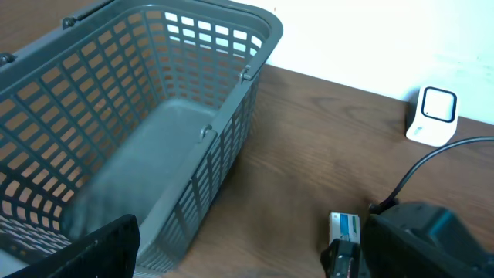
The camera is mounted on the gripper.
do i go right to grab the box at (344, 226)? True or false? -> true
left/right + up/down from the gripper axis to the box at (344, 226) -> right: 0.172 m, down: 0.266 m
